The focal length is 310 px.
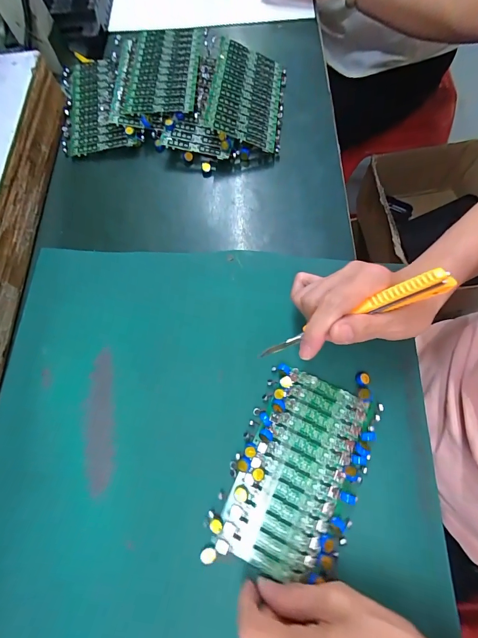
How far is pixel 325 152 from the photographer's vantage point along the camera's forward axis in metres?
0.396

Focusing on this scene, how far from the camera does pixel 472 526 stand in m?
0.326

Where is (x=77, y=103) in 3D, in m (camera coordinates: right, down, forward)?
(-0.220, -0.293, 0.428)

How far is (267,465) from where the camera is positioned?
275 mm

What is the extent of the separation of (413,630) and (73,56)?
71.5 centimetres

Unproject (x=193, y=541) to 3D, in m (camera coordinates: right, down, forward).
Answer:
(-0.038, 0.185, 0.261)

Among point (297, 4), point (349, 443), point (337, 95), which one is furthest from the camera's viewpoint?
point (337, 95)

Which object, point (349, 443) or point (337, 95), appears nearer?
point (349, 443)

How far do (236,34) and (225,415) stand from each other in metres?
0.557

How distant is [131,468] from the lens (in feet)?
0.923

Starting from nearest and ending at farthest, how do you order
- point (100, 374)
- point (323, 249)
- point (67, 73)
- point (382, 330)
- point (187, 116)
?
point (382, 330) < point (100, 374) < point (323, 249) < point (187, 116) < point (67, 73)

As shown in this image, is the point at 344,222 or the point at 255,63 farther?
the point at 255,63

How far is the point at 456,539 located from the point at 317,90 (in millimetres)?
580

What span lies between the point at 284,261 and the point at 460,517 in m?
0.331

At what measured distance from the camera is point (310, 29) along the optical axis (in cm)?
47.0

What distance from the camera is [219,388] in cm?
31.3

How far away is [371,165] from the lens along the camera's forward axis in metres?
0.656

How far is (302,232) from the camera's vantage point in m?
0.365

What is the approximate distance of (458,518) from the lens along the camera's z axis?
33.6cm

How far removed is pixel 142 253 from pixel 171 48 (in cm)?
30.0

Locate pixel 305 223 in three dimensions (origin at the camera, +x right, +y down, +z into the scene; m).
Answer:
(0.078, -0.113, 0.371)

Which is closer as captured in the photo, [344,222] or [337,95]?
[344,222]

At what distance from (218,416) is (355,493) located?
13.6 centimetres
